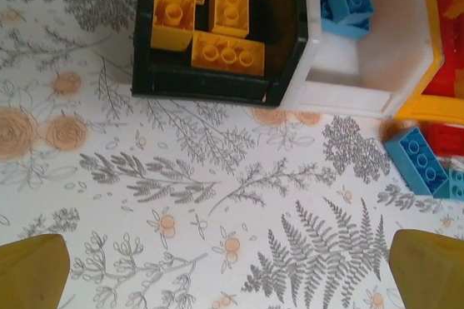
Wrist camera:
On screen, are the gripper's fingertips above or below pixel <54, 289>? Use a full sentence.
In the 2D image, the gripper's fingertips are above pixel <54, 289>.

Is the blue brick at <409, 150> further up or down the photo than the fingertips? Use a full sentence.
In the photo, the blue brick at <409, 150> appears further up.

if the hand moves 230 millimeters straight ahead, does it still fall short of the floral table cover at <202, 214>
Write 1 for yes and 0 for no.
0

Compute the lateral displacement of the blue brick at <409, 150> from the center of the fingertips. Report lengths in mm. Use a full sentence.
To line the gripper up with the blue brick at <409, 150>, it needs to move 180 millimeters right.

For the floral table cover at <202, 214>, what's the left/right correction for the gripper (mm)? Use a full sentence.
Lining my fingers up with the floral table cover at <202, 214> takes a sideways move of 19 millimeters left.

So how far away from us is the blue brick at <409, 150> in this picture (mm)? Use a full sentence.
The z-distance from the camera to the blue brick at <409, 150> is 314 millimeters.

